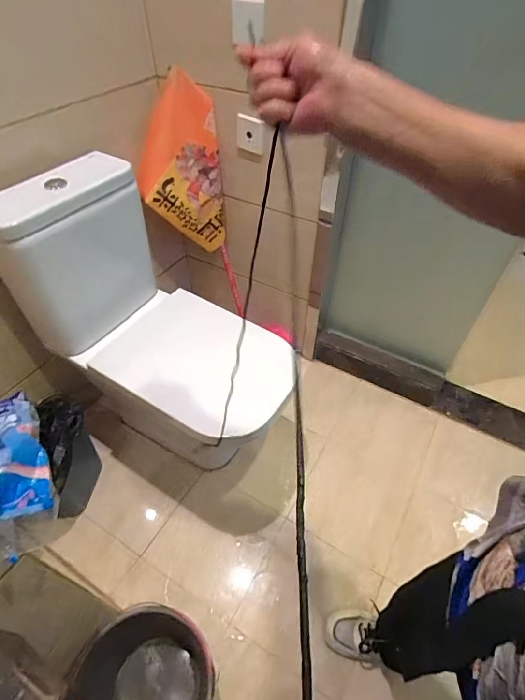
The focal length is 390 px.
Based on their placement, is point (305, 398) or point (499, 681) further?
point (305, 398)

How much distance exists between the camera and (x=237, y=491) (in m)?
1.19

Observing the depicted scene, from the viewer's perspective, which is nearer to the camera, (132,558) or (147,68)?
(132,558)

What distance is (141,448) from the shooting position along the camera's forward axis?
1276 mm

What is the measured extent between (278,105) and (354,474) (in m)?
1.11

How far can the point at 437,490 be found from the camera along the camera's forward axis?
1193mm

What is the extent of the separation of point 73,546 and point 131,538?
153mm

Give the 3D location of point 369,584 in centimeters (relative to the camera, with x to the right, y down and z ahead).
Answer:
(28.5, 62.6, 103.2)

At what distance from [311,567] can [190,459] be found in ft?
1.54

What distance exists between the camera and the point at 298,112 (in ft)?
1.12

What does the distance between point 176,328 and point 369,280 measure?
60.7 cm

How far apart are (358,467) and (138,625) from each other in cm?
74.0

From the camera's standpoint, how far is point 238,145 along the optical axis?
112.8cm

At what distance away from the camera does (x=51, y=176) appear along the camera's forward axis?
85.4 cm

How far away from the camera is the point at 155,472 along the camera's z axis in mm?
1231

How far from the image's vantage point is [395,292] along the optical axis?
1.23m

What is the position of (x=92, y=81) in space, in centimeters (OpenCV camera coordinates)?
(-68.7, -108.2, 155.5)

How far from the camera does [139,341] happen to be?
1.02 meters

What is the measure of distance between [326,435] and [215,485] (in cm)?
39.9

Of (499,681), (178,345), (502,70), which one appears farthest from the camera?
(178,345)

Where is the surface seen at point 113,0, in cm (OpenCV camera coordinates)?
(-43.7, -102.8, 113.6)

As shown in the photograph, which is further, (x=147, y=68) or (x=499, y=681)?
(x=147, y=68)

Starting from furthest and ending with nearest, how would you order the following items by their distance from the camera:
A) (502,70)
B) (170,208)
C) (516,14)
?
(170,208) → (502,70) → (516,14)
